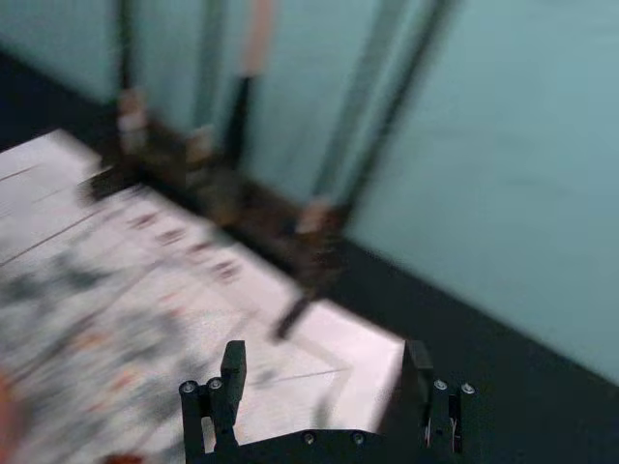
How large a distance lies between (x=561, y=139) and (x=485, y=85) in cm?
7.9

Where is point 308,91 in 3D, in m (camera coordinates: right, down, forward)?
(0.001, -0.149, 0.402)

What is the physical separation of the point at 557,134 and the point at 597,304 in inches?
7.23

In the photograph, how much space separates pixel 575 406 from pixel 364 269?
9.73 inches

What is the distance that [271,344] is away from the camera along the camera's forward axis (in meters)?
0.34

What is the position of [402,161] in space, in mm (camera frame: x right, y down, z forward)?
(96, -71, 385)

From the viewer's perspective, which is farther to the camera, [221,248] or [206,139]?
[221,248]

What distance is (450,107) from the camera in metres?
0.34

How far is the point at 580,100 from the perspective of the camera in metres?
0.30

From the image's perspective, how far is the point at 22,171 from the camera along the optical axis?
410mm

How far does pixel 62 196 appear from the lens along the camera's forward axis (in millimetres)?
399

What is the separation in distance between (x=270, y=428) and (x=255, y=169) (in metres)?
0.30

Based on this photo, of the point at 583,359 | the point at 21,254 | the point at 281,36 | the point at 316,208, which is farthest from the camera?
the point at 583,359

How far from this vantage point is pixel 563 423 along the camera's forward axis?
356 millimetres

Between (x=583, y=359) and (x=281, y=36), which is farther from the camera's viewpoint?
(x=583, y=359)

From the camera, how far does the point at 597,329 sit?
391mm

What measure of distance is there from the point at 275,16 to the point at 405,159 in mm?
192

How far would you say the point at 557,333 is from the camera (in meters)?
0.41

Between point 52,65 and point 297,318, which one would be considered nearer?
point 297,318

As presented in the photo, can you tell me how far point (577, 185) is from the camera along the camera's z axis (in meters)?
0.33

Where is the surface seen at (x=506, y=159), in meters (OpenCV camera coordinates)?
(0.180, -0.065, 0.342)

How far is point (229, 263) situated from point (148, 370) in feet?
0.42

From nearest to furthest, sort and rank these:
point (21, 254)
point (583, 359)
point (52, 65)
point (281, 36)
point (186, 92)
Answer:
point (21, 254)
point (281, 36)
point (583, 359)
point (186, 92)
point (52, 65)
